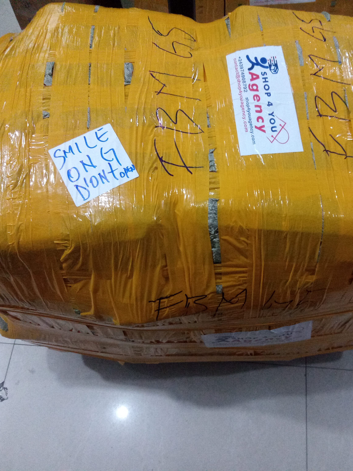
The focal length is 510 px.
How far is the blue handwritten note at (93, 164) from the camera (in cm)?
78.4
